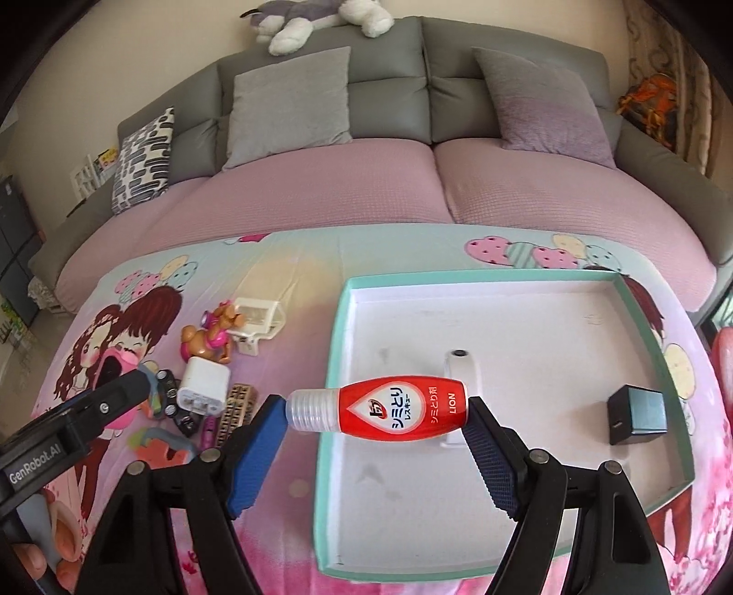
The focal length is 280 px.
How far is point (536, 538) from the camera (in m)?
0.041
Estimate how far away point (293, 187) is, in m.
0.488
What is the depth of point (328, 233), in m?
0.360
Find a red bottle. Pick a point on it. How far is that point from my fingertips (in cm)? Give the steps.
Where the fingertips would meet: at (373, 401), depth ~ 12.9 cm
Red bottle: at (395, 408), depth ~ 10.5 cm
Ahead = object depth - fingertip depth = 10.5 - 12.9 = -2.4 cm
Right of the fingertips ~ 0.8 cm
Down from the fingertips ~ -0.4 cm
Distance = sqrt(ahead**2 + right**2 + down**2) = sqrt((-2.4)**2 + 0.8**2 + (-0.4)**2) = 2.6 cm
